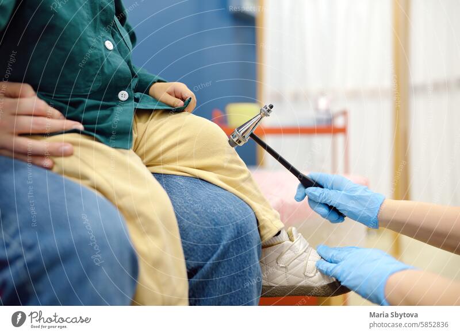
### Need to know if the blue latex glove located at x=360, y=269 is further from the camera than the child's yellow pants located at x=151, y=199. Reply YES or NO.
YES.

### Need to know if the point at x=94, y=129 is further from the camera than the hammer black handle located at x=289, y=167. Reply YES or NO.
NO.

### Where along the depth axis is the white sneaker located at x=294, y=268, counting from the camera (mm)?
900 mm.

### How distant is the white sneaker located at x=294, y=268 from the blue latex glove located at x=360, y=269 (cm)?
10.3 cm.

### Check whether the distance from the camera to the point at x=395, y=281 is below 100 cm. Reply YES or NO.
YES.

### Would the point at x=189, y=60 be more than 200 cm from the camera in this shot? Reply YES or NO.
NO.

